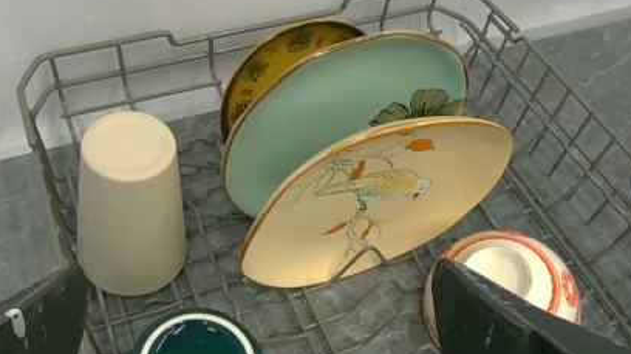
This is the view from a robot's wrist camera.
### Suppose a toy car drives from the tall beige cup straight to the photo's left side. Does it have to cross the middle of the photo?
no

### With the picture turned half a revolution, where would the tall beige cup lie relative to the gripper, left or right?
right

